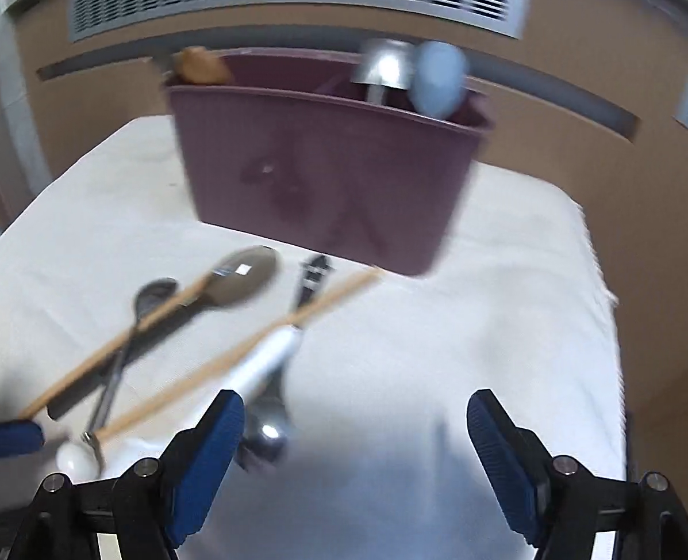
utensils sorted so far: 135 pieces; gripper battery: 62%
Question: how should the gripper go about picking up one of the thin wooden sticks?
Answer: close the jaws gently across a part that isn't crossed by other utensils, then lift slowly so the rest of the pile stays put.

Question: Camera distance of the maroon utensil caddy at (330,178)? No need to be exact. Write numbers in words.
Answer: Seven inches.

Question: In this picture, how far from the camera is point (308,231)? No need to be exact. Write numbers in words.
Answer: Nine inches.

Question: Work out how far point (93,286) is from the camera's viewpoint. No need to be exact. Write numbers in words.
Answer: Eight inches.

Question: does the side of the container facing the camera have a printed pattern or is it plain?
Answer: it looks plain, a solid dark maroon with no printed pattern.

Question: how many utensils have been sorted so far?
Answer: 135 pieces

Question: Estimate the distance between the camera and the steel spoon at (266,426). No need to be exact. Write numbers in words.
Answer: Six inches.

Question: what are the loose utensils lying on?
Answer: they're lying on a surface covered with a whitish cloth.

